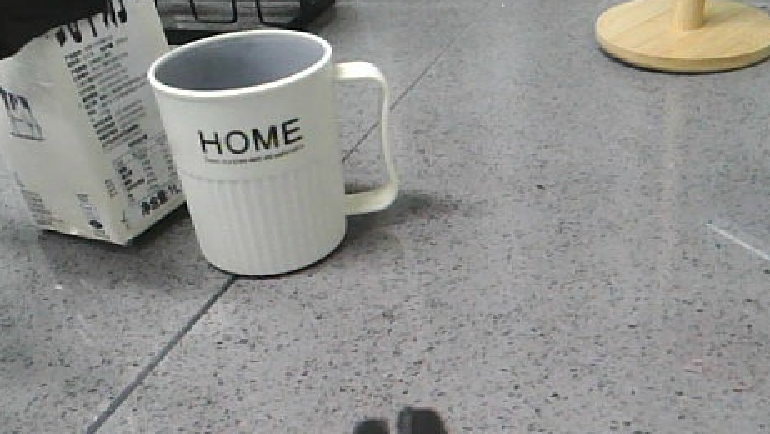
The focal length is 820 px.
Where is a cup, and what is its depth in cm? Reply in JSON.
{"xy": [264, 157], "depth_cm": 35.8}
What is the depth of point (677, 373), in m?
0.314
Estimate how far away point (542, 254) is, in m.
0.389
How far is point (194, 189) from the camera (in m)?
0.376
